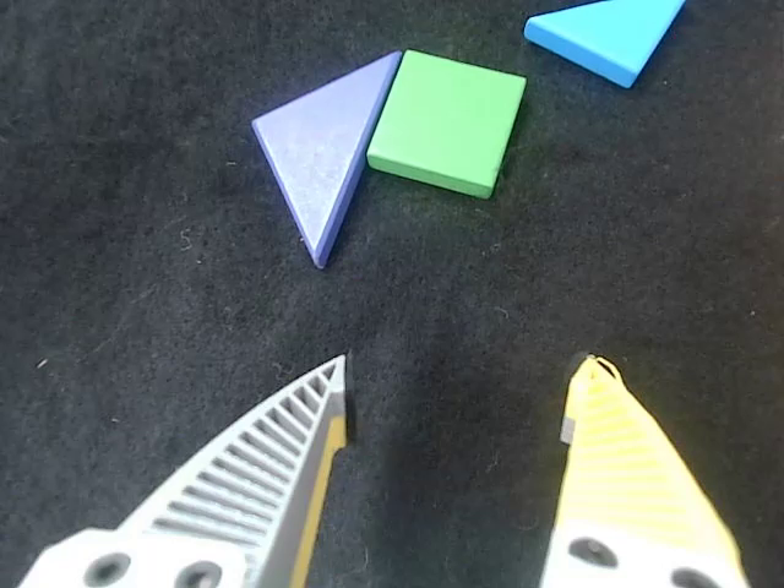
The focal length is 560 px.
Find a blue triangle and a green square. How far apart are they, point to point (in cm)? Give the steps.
Blue triangle: pixel (606, 30), depth ≈ 16.1 cm
Green square: pixel (447, 120), depth ≈ 15.8 cm
Offset in the image plane ≈ 5.4 cm
Depth offset = 16.1 − 15.8 = 0.3 cm
Distance = √(offset in the image plane² + depth offset²) = √(5.4² + 0.3²) = 5.4 cm
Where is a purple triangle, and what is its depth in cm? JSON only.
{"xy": [321, 152], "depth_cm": 16.1}
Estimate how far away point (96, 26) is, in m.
0.179
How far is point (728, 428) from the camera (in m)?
0.147
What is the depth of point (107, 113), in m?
0.174
